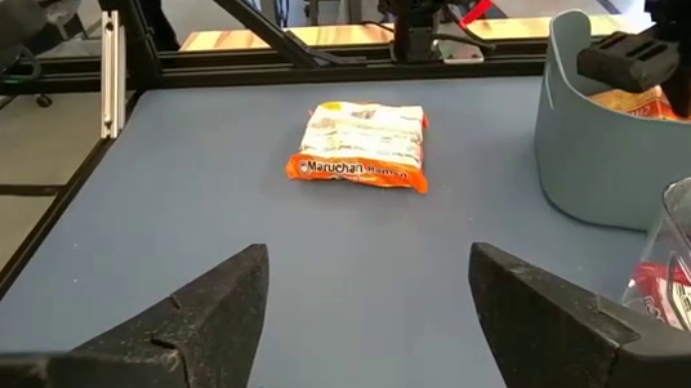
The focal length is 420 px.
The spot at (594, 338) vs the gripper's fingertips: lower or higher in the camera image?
lower

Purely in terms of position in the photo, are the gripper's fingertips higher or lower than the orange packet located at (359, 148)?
lower

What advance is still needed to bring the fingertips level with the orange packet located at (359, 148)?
28.1 cm

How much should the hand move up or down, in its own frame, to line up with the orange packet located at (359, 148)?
down: 4.0 cm

